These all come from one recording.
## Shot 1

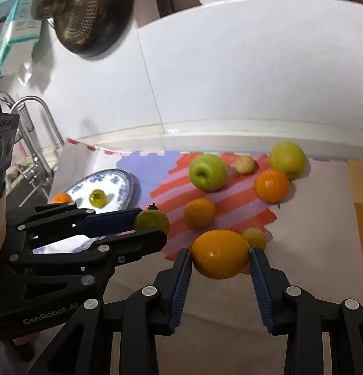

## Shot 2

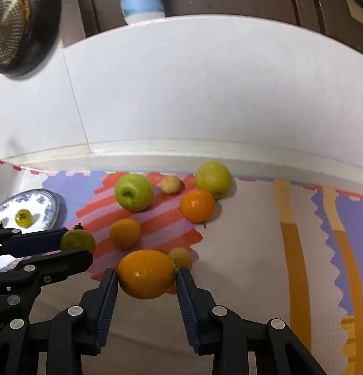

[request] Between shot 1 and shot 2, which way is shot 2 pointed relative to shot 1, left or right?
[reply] Right
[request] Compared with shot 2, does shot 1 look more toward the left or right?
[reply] Left
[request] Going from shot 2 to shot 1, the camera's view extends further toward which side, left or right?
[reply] Left
